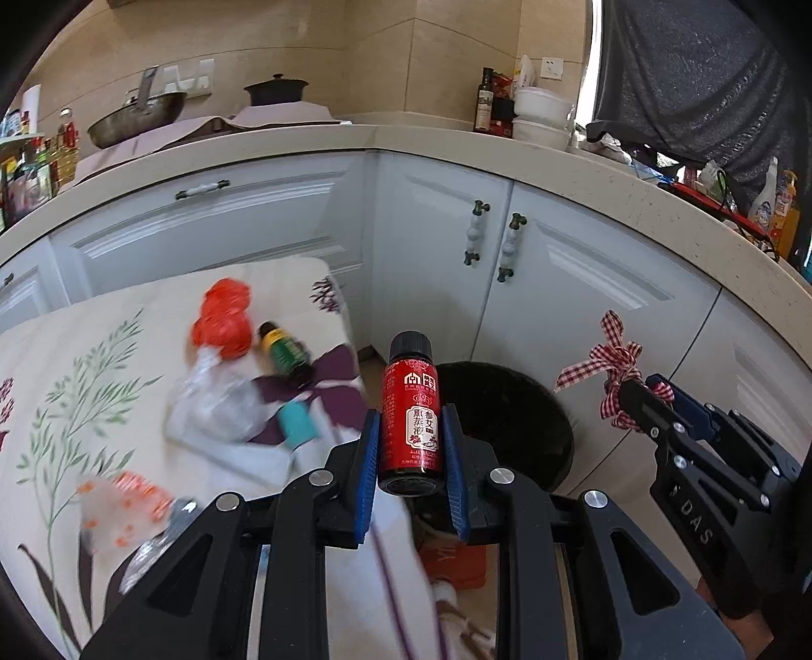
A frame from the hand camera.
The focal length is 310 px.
width of the red bottle = 2 centimetres
the red bottle depth (from camera) = 9 centimetres
